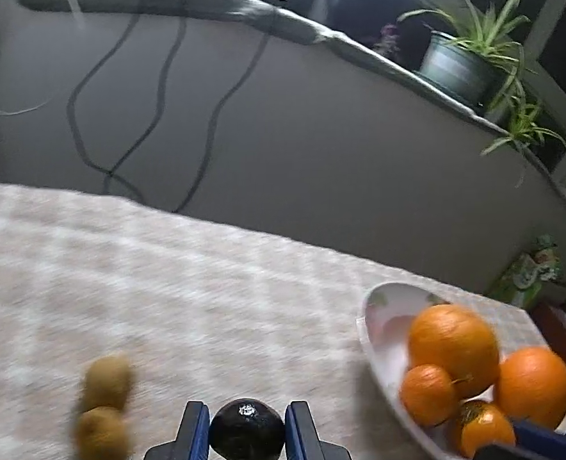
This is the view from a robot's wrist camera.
What's nearer the camera in this picture, point column 228, row 92 or point column 519, row 450?
A. point column 228, row 92
B. point column 519, row 450
B. point column 519, row 450
does point column 540, row 325 sit further than 200 cm away from the lens
A. No
B. Yes
A. No
100 cm: is point column 255, row 216 farther than that from the camera?
A. Yes
B. No
B. No
Point column 291, row 113: less than 24 cm from camera?
A. Yes
B. No
B. No
